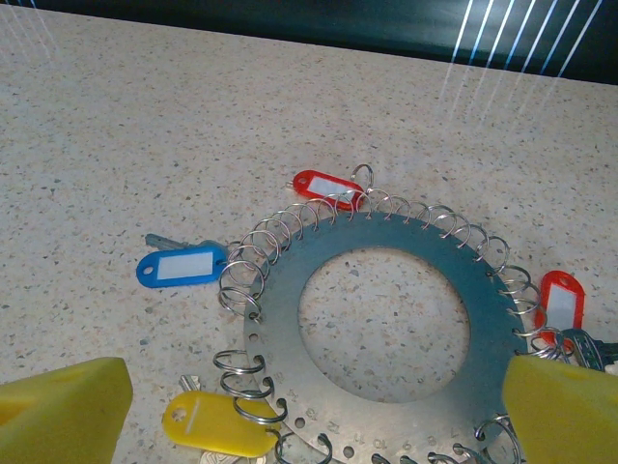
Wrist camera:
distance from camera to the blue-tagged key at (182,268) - 20.8 cm.
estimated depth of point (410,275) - 21.2 cm.
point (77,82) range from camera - 33.6 cm.
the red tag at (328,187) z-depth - 25.2 cm.
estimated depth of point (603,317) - 19.9 cm.
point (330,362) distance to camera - 17.9 cm.
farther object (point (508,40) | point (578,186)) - Point (508,40).
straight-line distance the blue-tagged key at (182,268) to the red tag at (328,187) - 10.6 cm.
